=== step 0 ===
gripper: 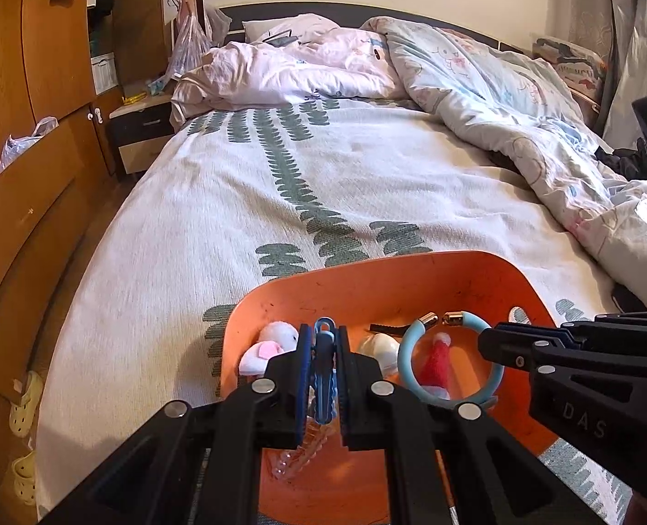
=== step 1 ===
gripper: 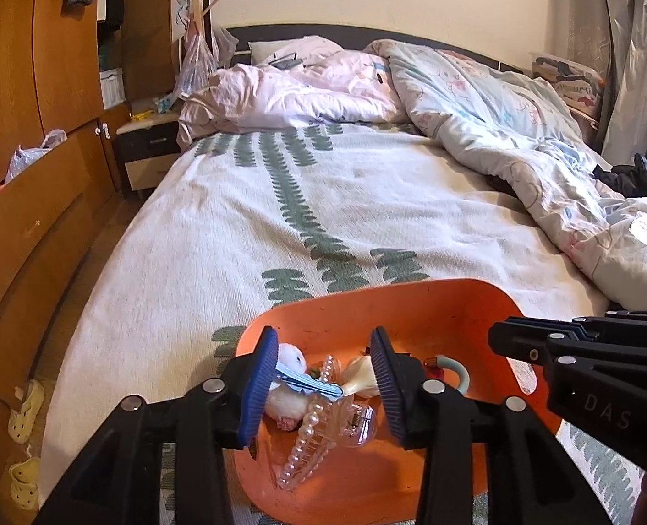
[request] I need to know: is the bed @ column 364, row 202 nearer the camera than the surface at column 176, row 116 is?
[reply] yes
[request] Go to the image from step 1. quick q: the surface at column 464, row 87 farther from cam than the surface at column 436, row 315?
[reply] yes
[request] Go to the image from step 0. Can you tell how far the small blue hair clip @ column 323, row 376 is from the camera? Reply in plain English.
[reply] It's roughly 10.7 cm from the lens.
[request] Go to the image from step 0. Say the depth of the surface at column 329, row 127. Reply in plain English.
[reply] The surface at column 329, row 127 sits about 56.0 cm away.
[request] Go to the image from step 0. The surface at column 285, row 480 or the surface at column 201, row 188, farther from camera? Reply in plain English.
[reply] the surface at column 201, row 188
